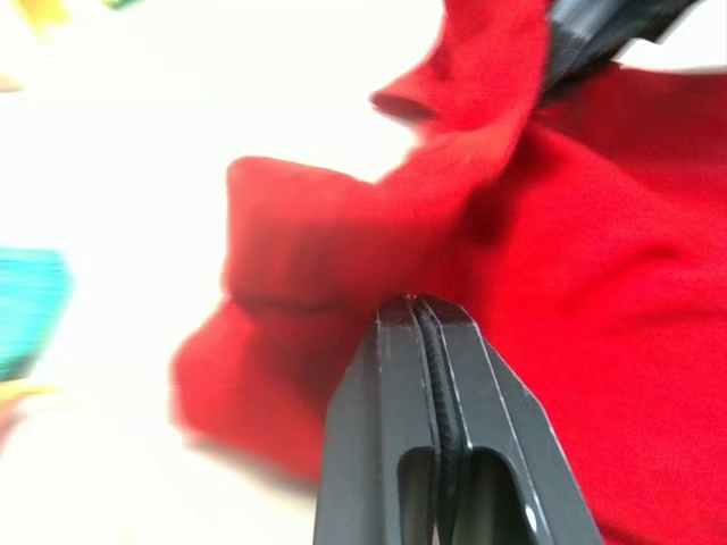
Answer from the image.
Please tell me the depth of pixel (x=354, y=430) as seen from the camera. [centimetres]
Its depth is about 6.0 cm.
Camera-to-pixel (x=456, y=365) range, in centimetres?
Its depth is about 6.8 cm.
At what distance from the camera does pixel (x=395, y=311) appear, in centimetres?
Pixel (x=395, y=311) sits about 7.8 cm away.
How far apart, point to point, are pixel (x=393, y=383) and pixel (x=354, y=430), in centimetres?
Best guess: 0.9 cm.
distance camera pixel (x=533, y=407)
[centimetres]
I'd estimate 6.4 cm.
